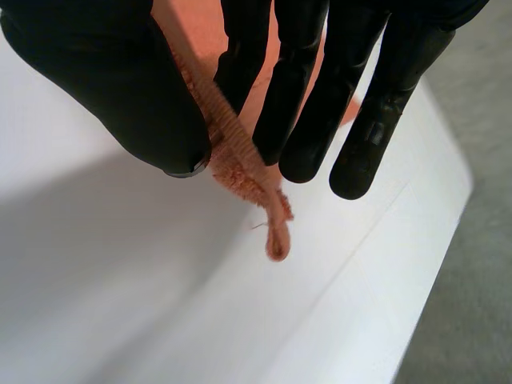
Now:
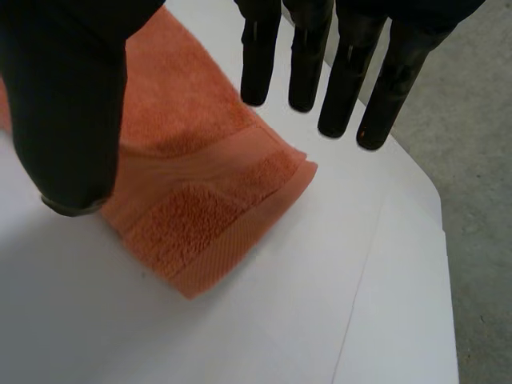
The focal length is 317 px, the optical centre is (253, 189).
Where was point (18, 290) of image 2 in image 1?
[162, 202]
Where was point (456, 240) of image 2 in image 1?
[476, 230]
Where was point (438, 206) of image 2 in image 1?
[464, 196]
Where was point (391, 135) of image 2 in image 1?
[443, 121]
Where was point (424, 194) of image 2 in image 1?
[454, 184]
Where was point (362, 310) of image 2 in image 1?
[356, 261]
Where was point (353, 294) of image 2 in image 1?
[353, 249]
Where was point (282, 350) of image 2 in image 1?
[293, 270]
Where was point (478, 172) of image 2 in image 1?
out of view
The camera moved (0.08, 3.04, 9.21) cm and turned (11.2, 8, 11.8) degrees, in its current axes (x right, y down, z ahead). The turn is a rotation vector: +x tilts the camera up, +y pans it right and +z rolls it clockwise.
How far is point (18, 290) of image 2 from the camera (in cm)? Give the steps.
In image 1: (162, 202)
Lens distortion: small
Corrected for the turn = (162, 202) rotated by (-11.2, -8, -11.8) degrees = (120, 293)
Disparity in x = 120 - 18 = 102 px
Pixels from centre = 120 - 253 = -133 px
Depth = (focal length · move right - pixels from centre · move ahead) / disparity = (317 · 0.08 - (-133) · 9.21) / 102 = (25.36 - (-1224.93)) / 102 = 1250.29 / 102 = 12.3 cm
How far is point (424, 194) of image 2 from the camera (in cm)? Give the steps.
In image 1: (454, 184)
Lens distortion: small
Corrected for the turn = (454, 184) rotated by (-11.2, -8, -11.8) degrees = (399, 210)
Disparity in x = 399 - 424 = -25 px
Pixels from centre = 399 - 253 = 146 px
Depth = (focal length · move right - pixels from centre · move ahead) / disparity = (317 · 0.08 - 146 · 9.21) / (-25) = (25.36 - 1344.66) / (-25) = -1319.3 / (-25) = 52.8 cm
